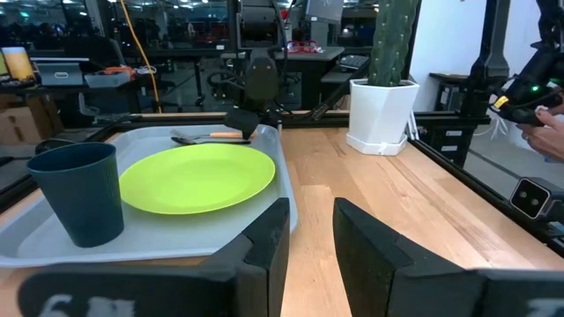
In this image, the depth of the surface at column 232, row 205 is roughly 0.409 meters.
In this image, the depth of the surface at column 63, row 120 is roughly 2.539 meters.
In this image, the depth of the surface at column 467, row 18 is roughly 2.192 meters.
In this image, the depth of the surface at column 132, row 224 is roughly 0.369 meters.
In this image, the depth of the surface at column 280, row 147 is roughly 0.565 meters.
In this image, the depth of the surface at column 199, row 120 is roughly 0.771 meters.
